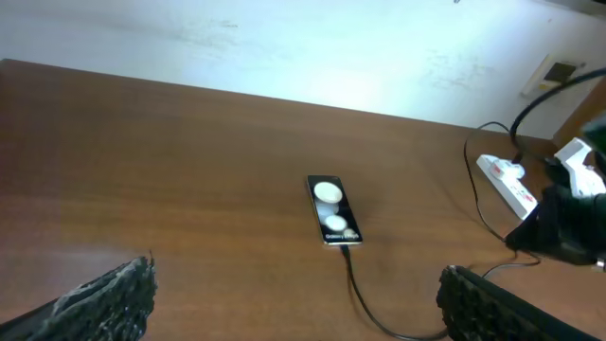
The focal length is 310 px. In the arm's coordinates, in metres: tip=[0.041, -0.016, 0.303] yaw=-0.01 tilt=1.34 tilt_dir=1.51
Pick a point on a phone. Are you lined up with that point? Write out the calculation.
Phone: at (339, 230)
Spot straight below the gripper: below the image
Error right in the image ≈ 0.130 m
Error up in the image ≈ 0.292 m
Image right, in the arm's axes = (cos(yaw), sin(yaw)) = (cos(-0.01), sin(-0.01)) = (1.000, -0.010)
Image up, in the arm's axes = (-sin(yaw), cos(yaw)) = (0.010, 1.000)
Move = error right * image right + error up * image up = 0.130 * (1.000, -0.010) + 0.292 * (0.010, 1.000) = (0.133, 0.291) m
Target = tip + move = (0.041, -0.016) + (0.133, 0.291) = (0.174, 0.275) m
Distance to move = sqrt(0.133^2 + 0.291^2) = 0.320 m
Lined up (within 0.02 m)? 0.320 >= 0.02, so no
